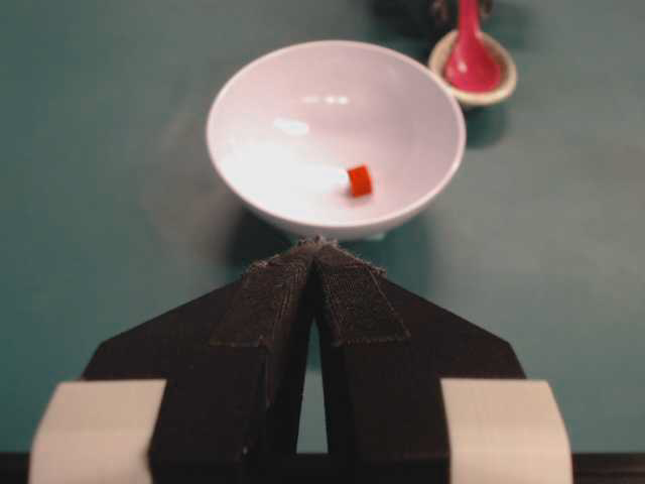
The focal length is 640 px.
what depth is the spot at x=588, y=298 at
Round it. It's roughly 38 cm from the lens.
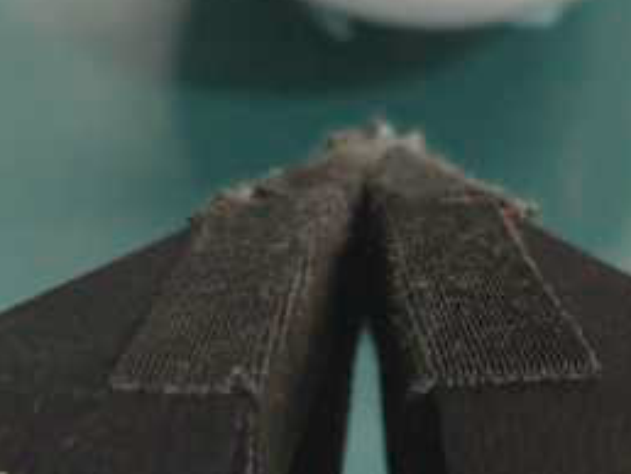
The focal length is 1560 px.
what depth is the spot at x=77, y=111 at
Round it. It's roughly 39 cm from the lens.
